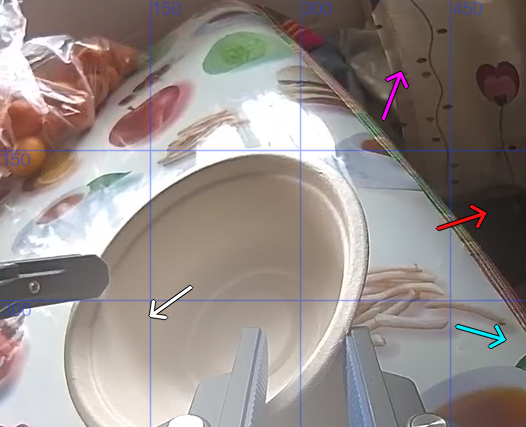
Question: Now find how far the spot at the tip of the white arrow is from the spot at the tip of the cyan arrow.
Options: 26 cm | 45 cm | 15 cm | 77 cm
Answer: 15 cm

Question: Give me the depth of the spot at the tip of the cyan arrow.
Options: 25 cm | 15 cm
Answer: 15 cm

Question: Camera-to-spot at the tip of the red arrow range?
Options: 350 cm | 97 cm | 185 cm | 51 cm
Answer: 51 cm

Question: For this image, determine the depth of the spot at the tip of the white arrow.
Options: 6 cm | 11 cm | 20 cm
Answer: 20 cm

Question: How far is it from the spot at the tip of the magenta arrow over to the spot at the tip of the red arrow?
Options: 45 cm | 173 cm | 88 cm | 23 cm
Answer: 23 cm

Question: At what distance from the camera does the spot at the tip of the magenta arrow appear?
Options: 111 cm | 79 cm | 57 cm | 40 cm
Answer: 40 cm

